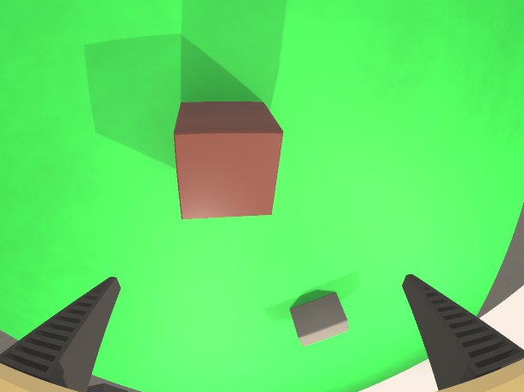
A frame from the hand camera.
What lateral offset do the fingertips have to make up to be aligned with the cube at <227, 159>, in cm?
left 1.8
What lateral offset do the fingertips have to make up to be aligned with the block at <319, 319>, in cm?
right 7.8
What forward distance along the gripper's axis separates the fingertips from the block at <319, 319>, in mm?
162
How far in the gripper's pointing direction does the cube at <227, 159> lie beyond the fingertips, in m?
0.072
